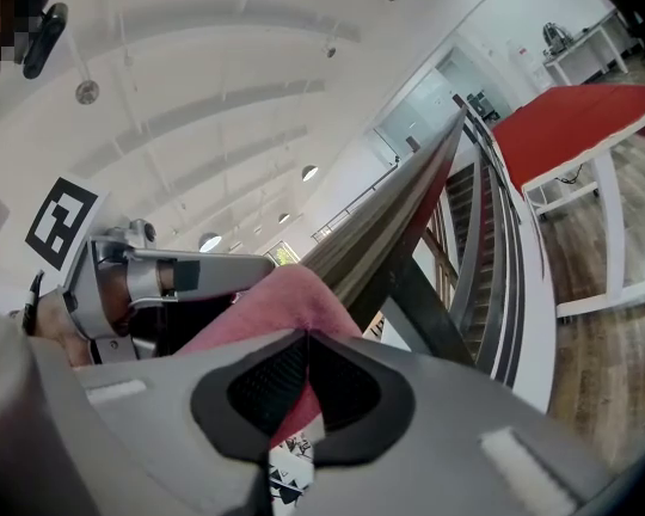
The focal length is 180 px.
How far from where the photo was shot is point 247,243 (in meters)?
5.31

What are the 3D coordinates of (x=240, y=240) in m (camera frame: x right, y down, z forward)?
(-2.522, -0.517, 5.197)

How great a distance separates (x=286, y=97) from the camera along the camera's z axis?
260.2 centimetres

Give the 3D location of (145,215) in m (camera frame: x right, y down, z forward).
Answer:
(-3.157, -0.709, 2.297)

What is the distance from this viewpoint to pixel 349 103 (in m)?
3.17

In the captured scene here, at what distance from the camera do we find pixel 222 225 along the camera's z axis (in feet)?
14.89

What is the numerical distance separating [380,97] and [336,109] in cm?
111.6

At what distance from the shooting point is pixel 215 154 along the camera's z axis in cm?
260.9

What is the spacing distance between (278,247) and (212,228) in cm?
264.6

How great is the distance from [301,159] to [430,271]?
4356mm

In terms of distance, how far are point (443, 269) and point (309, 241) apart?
531.4 cm

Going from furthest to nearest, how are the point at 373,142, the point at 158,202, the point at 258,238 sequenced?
1. the point at 258,238
2. the point at 373,142
3. the point at 158,202

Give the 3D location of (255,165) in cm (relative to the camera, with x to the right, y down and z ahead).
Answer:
(-152.9, -212.1, 363.1)

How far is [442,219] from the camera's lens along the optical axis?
2.62m

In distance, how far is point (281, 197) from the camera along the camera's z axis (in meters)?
5.62

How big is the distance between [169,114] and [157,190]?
4.363 ft

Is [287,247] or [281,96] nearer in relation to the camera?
[281,96]

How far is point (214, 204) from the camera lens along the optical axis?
365.3 centimetres

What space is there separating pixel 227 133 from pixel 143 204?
6.333 ft

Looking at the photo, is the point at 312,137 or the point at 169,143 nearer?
the point at 169,143

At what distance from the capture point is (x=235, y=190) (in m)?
3.84

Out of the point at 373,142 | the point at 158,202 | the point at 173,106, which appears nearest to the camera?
the point at 173,106

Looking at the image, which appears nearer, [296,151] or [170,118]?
[170,118]
